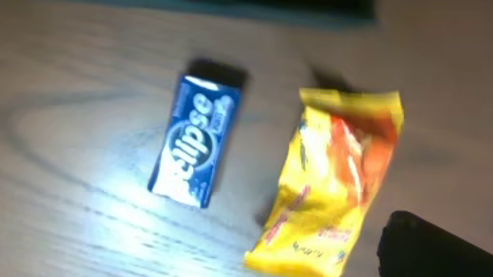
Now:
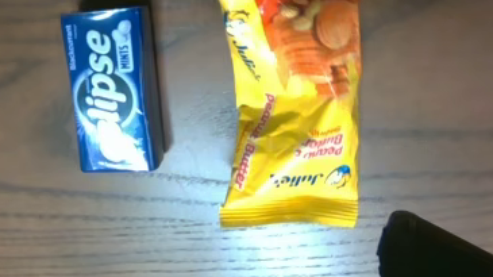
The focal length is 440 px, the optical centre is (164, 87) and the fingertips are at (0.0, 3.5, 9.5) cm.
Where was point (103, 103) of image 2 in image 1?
[188, 148]
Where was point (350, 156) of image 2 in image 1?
[350, 245]
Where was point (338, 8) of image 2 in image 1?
[381, 145]
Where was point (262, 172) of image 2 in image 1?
[289, 237]
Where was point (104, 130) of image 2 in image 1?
[180, 167]
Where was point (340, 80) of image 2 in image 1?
[366, 193]
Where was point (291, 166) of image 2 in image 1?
[310, 240]
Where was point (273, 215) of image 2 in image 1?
[280, 270]
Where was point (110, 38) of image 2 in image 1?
[212, 104]
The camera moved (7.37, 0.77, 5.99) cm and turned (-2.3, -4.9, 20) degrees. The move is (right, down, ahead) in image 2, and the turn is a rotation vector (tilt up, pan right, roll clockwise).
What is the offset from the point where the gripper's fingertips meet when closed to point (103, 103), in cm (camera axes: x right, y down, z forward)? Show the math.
Same point in image 1: (188, 148)
Lens distortion: small
Corrected for the turn = (188, 148) rotated by (2.3, 4.9, -20) degrees = (242, 112)
Parallax in x = 242 - 103 = 139 px
Pixels from centre = 242 - 164 = 78 px
Depth = (focal length × move right - pixels from centre × move ahead) / parallax = (440 × 7.37 - 78 × 5.99) / 139 = (3242.8 - 467.22) / 139 = 2775.58 / 139 = 20.0 cm
Right of the camera = (x - centre x) × depth / focal length = (103 - 164) × 20.0 / 440 = -2.8 cm
Down from the camera = (y - centre y) × depth / focal length = (103 - 87) × 20.0 / 440 = 0.7 cm
From the fingertips = (right, down, depth) - fingertips = (-2.8, 0.7, 20.0) - (0.0, 3.5, 9.5) = (-2.8, -2.8, 10.5) cm
Is that point where the fingertips would close? no
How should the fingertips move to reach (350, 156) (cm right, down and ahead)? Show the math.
Same point in image 1: (350, 245)
Lens distortion: small
Corrected for the turn = (350, 245) rotated by (2.3, 4.9, -20) degrees = (435, 151)
Parallax in x = 435 - 350 = 85 px
Pixels from centre = 435 - 164 = 271 px
Depth = (focal length × move right - pixels from centre × move ahead) / parallax = (440 × 7.37 - 271 × 5.99) / 85 = (3242.8 - 1623.29) / 85 = 1619.51 / 85 = 19.1 cm
Right of the camera = (x - centre x) × depth / focal length = (350 - 164) × 19.1 / 440 = 8.1 cm
Down from the camera = (y - centre y) × depth / focal length = (156 - 87) × 19.1 / 440 = 3.0 cm
From the fingertips = (right, down, depth) - fingertips = (8.1, 3.0, 19.1) - (0.0, 3.5, 9.5) = (8.1, -0.5, 9.6) cm
Is that point where the fingertips would close? no
